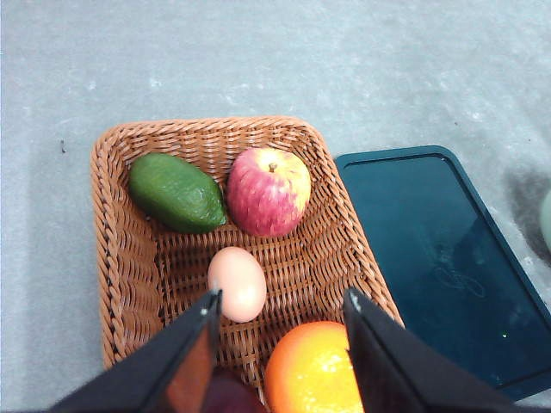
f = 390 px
[request] Which one is less deep in the scene, the green fruit or the orange? Format: JSON
[reply] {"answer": "orange"}
[request] Please work out how wide the apple is. Report lengths in cm. Format: JSON
[reply] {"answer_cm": 6.8}
[request] Work out how far the egg at (238, 283) is from the green fruit at (176, 194). Report lengths in cm. Format: JSON
[reply] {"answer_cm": 8.4}
